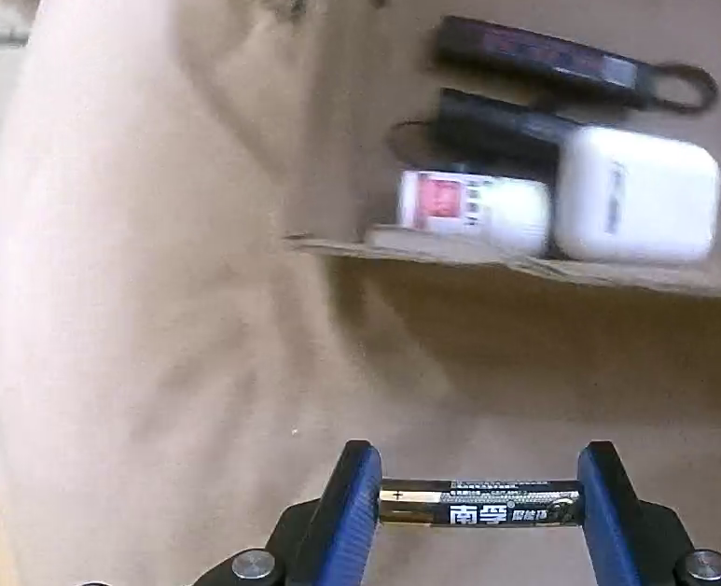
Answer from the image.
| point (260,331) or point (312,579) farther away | point (260,331) |
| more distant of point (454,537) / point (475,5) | point (475,5) |
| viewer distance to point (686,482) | 17 centimeters |
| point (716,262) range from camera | 18 centimeters |
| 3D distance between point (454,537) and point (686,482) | 8 centimeters |
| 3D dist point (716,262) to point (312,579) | 18 centimeters |
